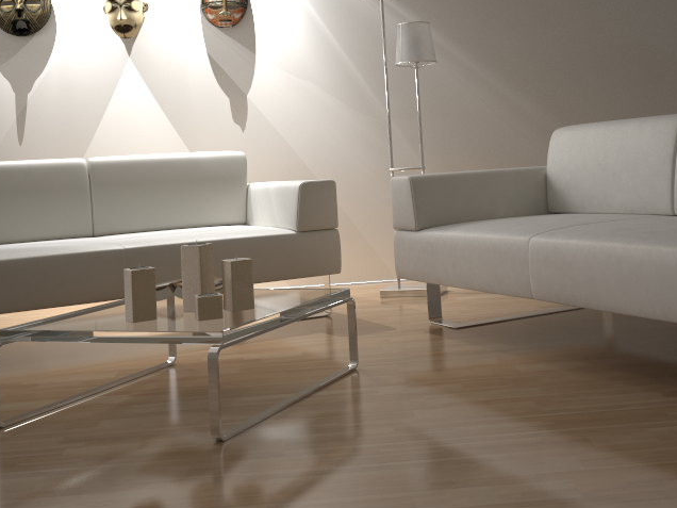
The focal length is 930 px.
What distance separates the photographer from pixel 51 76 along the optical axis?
5.04m

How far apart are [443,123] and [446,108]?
84mm

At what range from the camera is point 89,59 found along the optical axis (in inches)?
198

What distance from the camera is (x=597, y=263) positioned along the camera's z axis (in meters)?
2.56

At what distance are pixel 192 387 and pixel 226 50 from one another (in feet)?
8.44

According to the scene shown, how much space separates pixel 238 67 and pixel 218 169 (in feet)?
2.92

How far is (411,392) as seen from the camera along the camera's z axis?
2.65 m

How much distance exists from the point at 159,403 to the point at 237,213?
5.69ft

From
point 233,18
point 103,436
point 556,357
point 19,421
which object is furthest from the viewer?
point 233,18

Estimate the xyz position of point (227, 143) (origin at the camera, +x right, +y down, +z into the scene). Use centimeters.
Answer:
(-60, -60, 506)

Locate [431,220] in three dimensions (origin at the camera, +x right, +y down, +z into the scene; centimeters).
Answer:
(35, -12, 350)

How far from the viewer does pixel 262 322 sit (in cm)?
248

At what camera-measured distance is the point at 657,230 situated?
2550mm

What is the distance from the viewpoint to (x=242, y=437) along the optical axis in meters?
2.35

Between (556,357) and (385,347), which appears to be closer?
(556,357)

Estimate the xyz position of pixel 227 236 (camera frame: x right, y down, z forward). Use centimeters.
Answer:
(-44, -7, 377)

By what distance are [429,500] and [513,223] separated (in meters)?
1.54

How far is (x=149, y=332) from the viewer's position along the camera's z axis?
2402 millimetres

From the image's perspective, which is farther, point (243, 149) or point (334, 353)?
point (243, 149)

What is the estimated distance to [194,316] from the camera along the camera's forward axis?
2592mm

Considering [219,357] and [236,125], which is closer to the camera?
[219,357]

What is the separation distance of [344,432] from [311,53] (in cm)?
310

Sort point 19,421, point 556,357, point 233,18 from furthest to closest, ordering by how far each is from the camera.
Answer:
point 233,18 → point 556,357 → point 19,421
